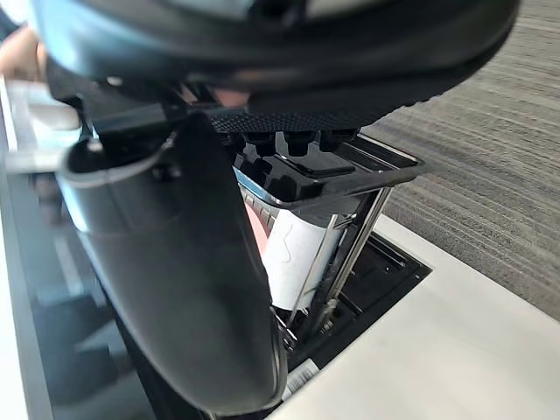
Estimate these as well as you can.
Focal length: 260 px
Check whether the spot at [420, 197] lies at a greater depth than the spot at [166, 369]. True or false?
true
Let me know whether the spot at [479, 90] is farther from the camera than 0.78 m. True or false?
false
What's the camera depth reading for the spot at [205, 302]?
Estimated at 0.060 m.
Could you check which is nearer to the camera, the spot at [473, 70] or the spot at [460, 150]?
Going with the spot at [473, 70].
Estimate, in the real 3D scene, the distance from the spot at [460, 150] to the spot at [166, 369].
That's roughly 0.702 m.
